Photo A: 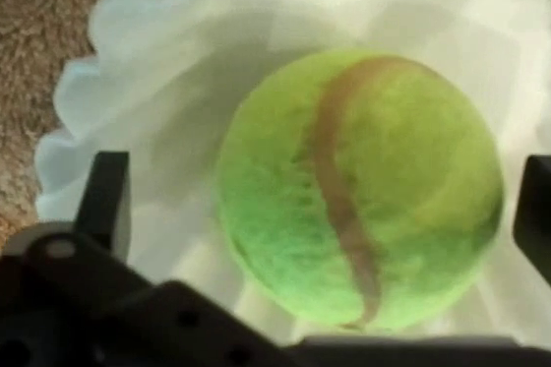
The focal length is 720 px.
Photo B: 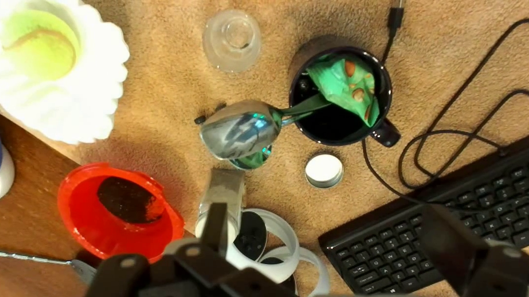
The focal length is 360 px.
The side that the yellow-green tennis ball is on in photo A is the right.
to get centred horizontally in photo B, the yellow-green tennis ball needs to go right.
